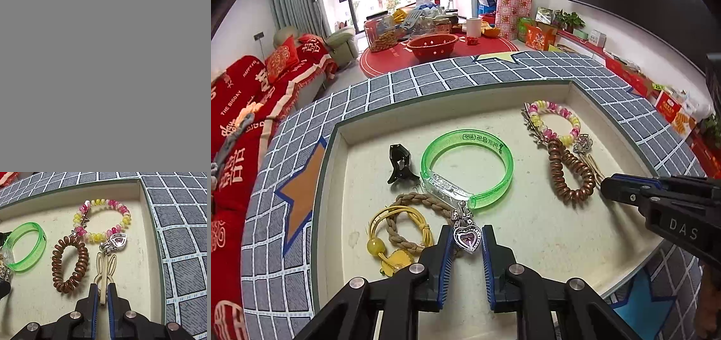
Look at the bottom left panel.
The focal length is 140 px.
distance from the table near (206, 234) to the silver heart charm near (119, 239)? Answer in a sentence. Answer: The 3D distance between the table near (206, 234) and the silver heart charm near (119, 239) comes to 119 mm.
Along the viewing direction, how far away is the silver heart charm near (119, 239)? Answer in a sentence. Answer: The silver heart charm near (119, 239) lies at roughly 153 mm from the camera.
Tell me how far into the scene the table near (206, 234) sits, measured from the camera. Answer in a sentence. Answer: From the viewpoint of this photo, the table near (206, 234) is 144 mm away.
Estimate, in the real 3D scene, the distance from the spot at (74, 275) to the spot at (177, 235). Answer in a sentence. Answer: The real-world distance between the spot at (74, 275) and the spot at (177, 235) is approximately 127 mm.
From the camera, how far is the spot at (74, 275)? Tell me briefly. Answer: The scene depth at the spot at (74, 275) is 128 mm.
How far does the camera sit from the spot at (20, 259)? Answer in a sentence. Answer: Relative to the camera, the spot at (20, 259) sits at a depth of 173 mm.
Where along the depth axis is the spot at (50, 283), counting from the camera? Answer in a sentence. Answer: The camera's distance to the spot at (50, 283) comes out to 147 mm.
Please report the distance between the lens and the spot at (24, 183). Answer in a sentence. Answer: The range from the camera to the spot at (24, 183) is 314 mm.
